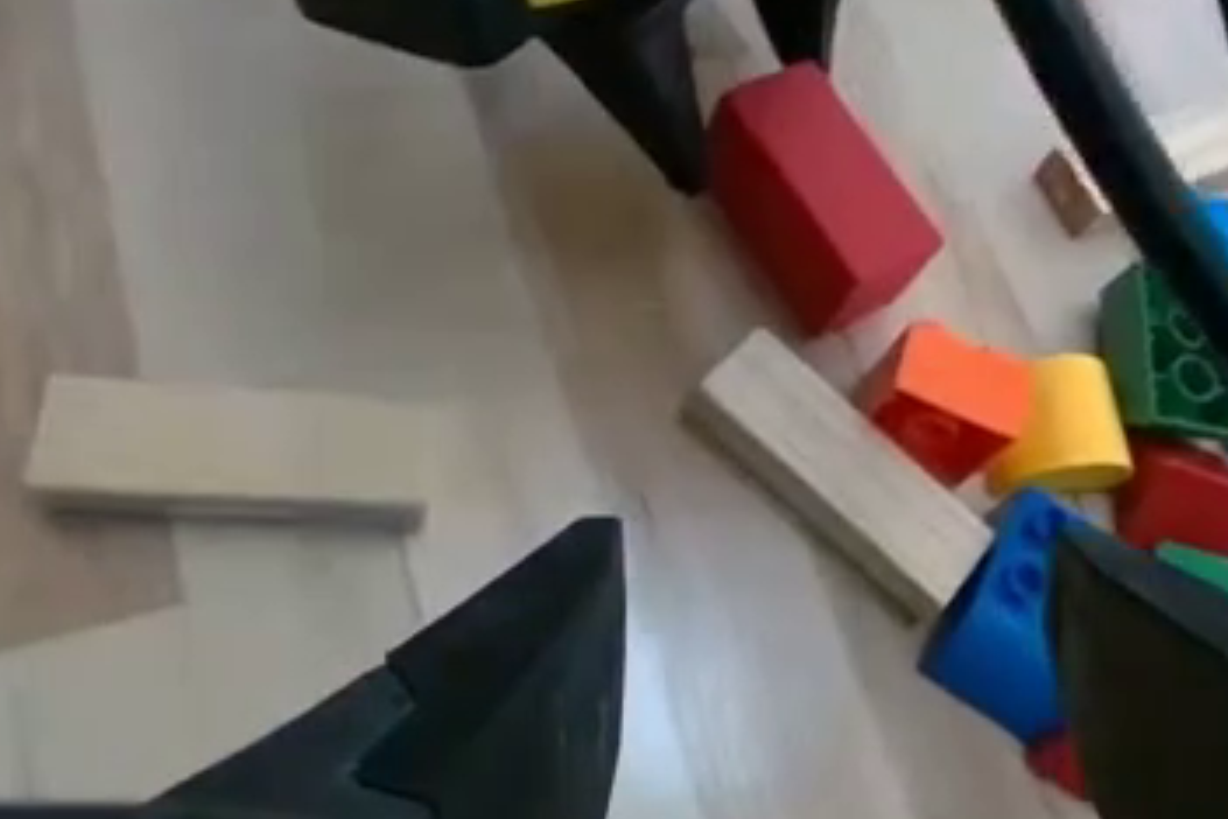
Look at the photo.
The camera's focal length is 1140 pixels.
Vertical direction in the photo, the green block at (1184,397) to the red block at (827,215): up.
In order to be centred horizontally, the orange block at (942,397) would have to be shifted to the left.
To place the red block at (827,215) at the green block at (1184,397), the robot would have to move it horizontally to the right in the image.
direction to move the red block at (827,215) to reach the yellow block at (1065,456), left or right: right
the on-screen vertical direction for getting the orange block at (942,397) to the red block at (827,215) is up
